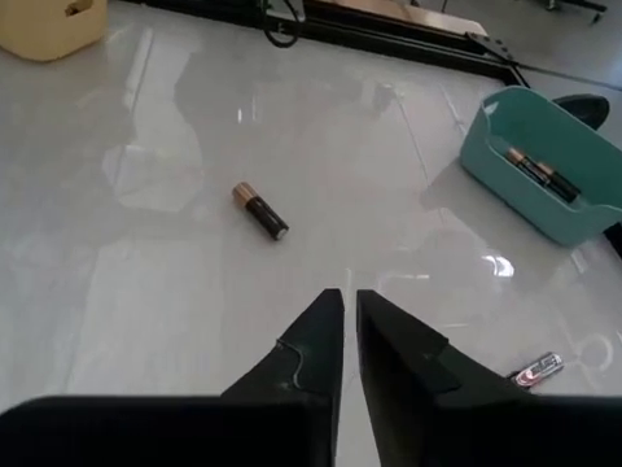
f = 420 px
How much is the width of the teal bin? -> About 14.1 cm
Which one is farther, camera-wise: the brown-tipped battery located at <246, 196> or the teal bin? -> The teal bin
